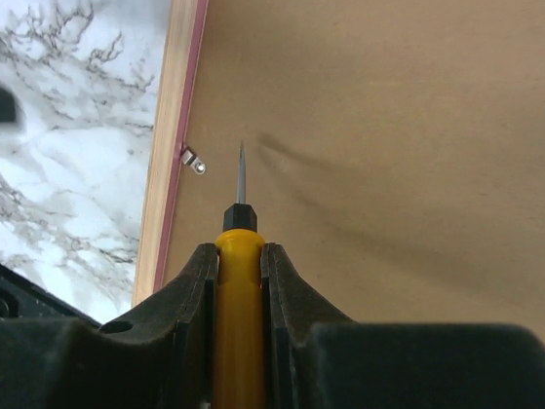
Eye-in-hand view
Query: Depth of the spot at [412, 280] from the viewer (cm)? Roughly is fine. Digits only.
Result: 19
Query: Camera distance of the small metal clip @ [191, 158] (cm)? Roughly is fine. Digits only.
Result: 21
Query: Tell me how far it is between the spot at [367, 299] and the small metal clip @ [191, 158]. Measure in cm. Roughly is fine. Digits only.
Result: 12
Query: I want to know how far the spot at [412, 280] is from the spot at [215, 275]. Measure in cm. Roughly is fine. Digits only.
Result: 12
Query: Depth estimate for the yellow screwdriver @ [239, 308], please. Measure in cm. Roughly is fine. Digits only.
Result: 11
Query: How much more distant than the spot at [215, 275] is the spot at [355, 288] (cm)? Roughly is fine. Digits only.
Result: 9
